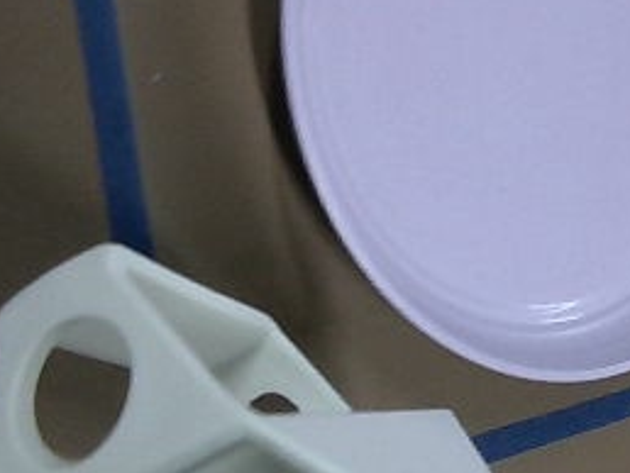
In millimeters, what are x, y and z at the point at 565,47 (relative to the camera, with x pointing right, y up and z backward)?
(80, 61, -355)

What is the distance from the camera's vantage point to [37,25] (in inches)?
11.18

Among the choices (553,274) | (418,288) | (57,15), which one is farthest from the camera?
(553,274)

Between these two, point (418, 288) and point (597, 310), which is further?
point (597, 310)

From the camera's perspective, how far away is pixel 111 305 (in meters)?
0.176

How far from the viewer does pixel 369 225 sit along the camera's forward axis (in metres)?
0.314

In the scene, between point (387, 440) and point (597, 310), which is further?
point (597, 310)

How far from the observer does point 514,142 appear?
0.345 metres

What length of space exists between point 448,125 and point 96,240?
10.7 cm

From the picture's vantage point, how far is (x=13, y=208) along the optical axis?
0.920ft

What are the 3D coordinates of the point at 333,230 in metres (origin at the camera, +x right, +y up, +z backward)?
(0.005, 0.002, -0.319)

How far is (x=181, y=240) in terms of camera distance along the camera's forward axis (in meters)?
0.299

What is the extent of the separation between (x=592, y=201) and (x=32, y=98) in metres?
0.175

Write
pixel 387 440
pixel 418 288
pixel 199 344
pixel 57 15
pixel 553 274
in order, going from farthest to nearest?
pixel 553 274, pixel 418 288, pixel 57 15, pixel 199 344, pixel 387 440

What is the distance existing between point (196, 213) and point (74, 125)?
0.037 metres

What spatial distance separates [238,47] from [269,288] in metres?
0.065

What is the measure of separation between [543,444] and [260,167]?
0.426 ft

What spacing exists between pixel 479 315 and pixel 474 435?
0.127ft

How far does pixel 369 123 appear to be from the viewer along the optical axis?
0.319 metres

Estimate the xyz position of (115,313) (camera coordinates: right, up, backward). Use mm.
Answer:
(-29, -12, -176)

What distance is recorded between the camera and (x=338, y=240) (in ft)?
1.050

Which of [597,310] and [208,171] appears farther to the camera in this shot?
[597,310]

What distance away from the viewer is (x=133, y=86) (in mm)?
294
